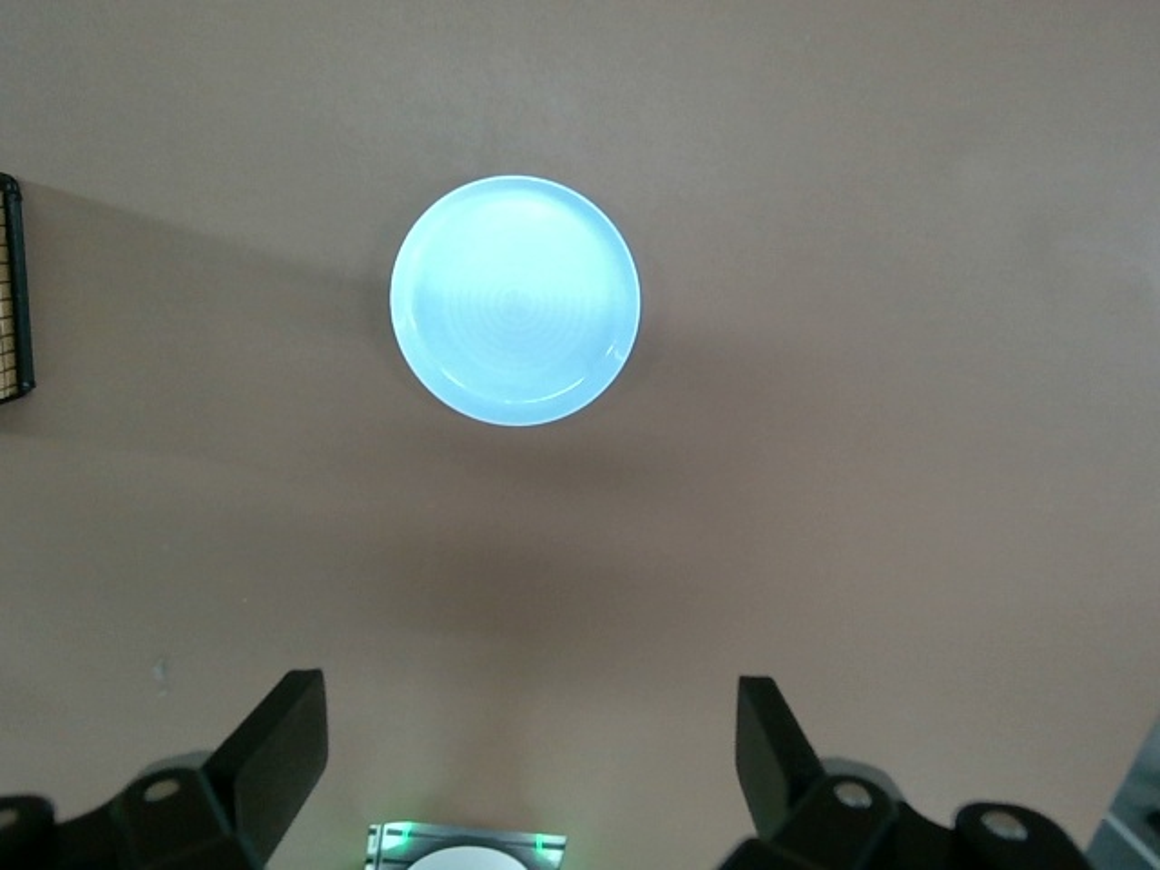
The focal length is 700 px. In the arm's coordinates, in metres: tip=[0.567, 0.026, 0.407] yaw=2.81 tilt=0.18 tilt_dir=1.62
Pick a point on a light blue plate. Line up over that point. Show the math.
Light blue plate: pixel (513, 281)
Where the gripper would land: (529, 368)
Error right in the image ≈ -0.010 m
Error up in the image ≈ 0.068 m
Image right, in the arm's axes = (cos(yaw), sin(yaw)) = (cos(2.81), sin(2.81)) = (-0.946, 0.326)
Image up, in the arm's axes = (-sin(yaw), cos(yaw)) = (-0.326, -0.946)
Move = error right · image right + error up · image up = -0.010 · (-0.946, 0.326) + 0.068 · (-0.326, -0.946) = (-0.013, -0.068) m
New position = tip + move = (0.567, 0.026) + (-0.013, -0.068) = (0.554, -0.042) m
Distance to move = √((-0.013)² + (-0.068)²) = 0.069 m
Lined up before the move (within 0.02 m)? 0.069 ≥ 0.02, so no
